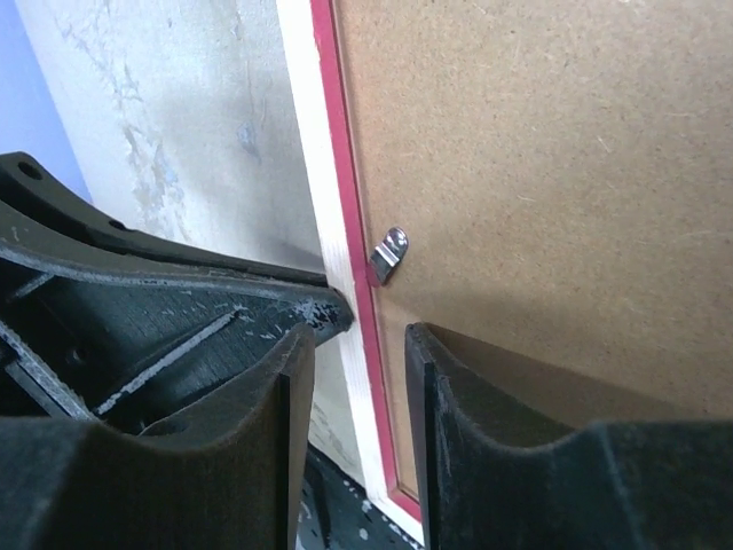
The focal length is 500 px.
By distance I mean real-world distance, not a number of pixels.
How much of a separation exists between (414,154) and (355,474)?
19.3 cm

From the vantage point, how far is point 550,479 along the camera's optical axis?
0.137ft

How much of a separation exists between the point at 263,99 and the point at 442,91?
0.09 m

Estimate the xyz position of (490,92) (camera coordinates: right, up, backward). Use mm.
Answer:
(26, 38, -104)

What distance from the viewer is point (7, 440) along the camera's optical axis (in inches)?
1.32

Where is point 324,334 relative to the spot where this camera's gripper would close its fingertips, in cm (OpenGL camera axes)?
(-1.2, -0.2, -1.4)

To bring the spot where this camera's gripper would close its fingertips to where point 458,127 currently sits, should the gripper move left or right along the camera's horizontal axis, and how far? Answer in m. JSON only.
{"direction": "right", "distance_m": 0.023}

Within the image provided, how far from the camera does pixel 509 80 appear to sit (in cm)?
10.0

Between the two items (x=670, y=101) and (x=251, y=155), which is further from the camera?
(x=251, y=155)

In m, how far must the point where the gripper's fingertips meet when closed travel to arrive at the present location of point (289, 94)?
0.09

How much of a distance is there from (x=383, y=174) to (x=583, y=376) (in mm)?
73

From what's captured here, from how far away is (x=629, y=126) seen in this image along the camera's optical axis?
8.7 cm

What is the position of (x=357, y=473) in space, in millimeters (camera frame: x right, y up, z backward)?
(-5, -105, -259)

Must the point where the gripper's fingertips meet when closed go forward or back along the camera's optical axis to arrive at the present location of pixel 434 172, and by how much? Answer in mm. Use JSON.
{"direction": "back", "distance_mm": 25}

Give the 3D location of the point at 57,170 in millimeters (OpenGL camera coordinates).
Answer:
(-298, 101, -477)

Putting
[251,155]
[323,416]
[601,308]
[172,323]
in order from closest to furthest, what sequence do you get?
[601,308] < [172,323] < [251,155] < [323,416]

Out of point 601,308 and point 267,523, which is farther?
point 601,308

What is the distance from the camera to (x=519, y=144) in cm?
10.4

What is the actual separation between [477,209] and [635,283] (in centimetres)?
3.8

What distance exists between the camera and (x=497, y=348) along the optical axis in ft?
0.43

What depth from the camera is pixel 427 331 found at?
135 mm

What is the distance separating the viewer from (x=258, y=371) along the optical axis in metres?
0.10

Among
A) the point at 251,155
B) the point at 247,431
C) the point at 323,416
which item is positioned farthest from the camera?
the point at 323,416

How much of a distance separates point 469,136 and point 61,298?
0.12 metres

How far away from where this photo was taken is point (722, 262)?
3.33 inches

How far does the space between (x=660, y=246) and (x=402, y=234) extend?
0.07 metres

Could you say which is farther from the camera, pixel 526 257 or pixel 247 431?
pixel 526 257
